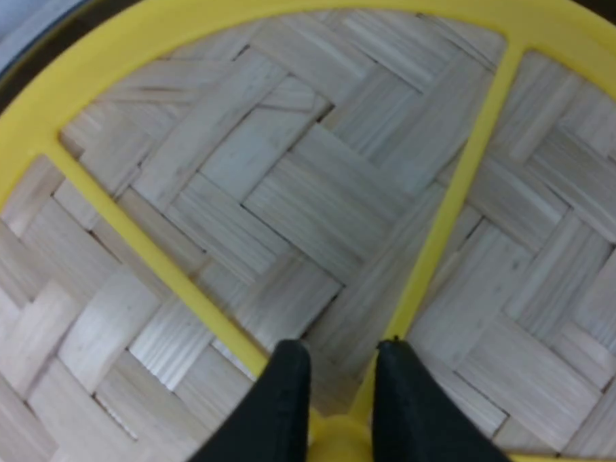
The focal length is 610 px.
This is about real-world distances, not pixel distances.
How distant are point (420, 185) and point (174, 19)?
0.077 m

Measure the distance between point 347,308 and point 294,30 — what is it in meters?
0.071

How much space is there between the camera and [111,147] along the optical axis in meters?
0.155

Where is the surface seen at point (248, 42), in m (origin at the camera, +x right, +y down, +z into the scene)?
(-0.015, -0.048, 0.157)

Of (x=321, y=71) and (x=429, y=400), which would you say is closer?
(x=429, y=400)

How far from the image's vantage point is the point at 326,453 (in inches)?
4.37

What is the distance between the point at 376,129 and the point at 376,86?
1.1cm

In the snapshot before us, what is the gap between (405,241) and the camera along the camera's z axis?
141 millimetres

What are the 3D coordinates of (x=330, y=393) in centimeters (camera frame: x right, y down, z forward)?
(0.5, 3.4, 12.7)

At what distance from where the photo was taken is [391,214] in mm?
142

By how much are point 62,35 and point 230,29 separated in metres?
0.047

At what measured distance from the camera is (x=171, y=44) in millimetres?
161

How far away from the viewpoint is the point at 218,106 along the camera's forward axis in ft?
0.501

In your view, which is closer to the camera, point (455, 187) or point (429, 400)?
point (429, 400)

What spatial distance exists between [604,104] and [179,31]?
4.22 inches

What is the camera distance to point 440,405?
9.0 cm

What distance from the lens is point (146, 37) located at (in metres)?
0.161

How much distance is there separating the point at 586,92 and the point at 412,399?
0.309ft

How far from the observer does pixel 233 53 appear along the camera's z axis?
0.157 m

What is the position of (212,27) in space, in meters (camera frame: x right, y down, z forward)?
(-0.024, -0.052, 0.159)
